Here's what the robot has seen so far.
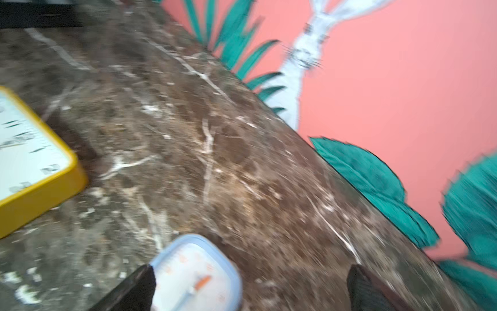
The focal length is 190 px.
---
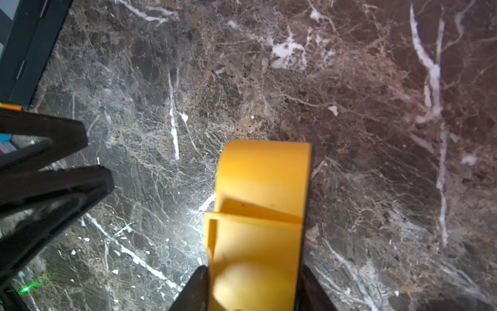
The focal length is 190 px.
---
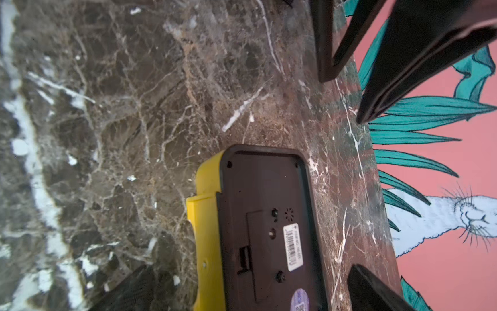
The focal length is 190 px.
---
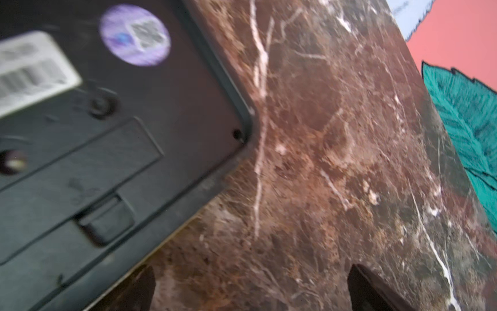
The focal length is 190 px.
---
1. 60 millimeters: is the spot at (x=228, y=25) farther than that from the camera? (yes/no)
Yes.
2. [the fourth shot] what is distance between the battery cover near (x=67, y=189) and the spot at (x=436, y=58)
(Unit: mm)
373 millimeters.
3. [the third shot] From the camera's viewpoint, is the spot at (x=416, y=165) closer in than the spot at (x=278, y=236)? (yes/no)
No.
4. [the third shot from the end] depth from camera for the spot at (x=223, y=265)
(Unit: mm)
78 millimeters.
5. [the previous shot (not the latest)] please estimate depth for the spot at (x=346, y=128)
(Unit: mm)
353 millimeters.
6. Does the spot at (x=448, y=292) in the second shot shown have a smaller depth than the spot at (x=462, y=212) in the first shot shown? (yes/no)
Yes.
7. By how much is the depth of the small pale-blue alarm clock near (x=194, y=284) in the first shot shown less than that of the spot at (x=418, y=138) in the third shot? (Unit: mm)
205 millimeters.
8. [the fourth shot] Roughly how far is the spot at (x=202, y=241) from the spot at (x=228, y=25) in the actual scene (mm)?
137 millimeters.
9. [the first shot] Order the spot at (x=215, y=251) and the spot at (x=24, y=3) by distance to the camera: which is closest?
The spot at (x=215, y=251).
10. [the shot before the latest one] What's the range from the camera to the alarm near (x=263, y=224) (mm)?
140 millimeters.
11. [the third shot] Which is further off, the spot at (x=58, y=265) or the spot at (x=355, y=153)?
The spot at (x=355, y=153).
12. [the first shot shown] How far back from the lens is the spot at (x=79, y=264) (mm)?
193 millimeters.
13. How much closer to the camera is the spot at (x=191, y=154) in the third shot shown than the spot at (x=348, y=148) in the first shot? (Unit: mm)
265 millimeters.
